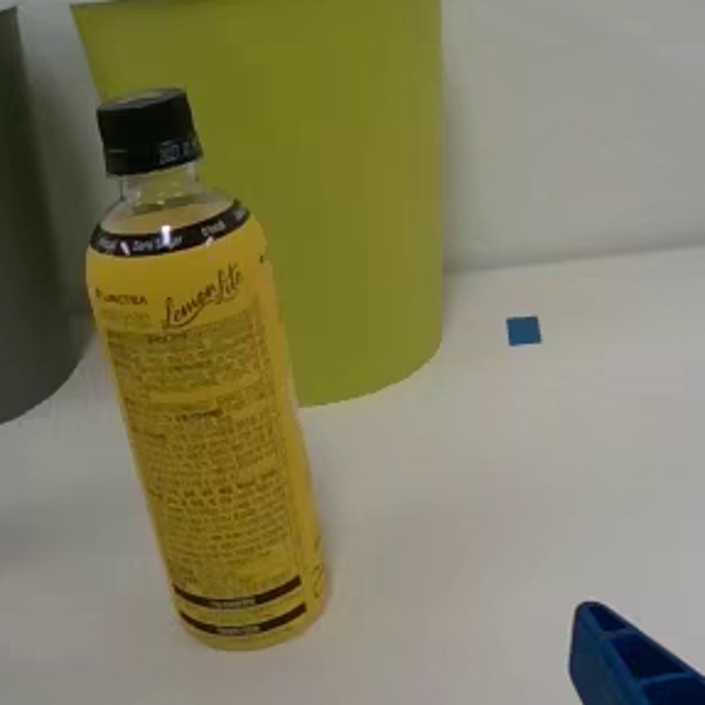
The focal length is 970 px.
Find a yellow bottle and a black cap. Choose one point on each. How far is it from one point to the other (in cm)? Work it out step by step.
Yellow bottle: at (185, 300), depth ≈ 31.0 cm
Black cap: at (138, 131), depth ≈ 30.2 cm
Difference across the image ≈ 5.4 cm
Depth difference = 31.0 - 30.2 = 0.8 cm
Distance = √(difference across the image² + depth difference²) = √(5.4² + 0.8²) = 5.5 cm
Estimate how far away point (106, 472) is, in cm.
51.4
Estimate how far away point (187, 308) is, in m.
0.311
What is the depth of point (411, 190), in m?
0.511
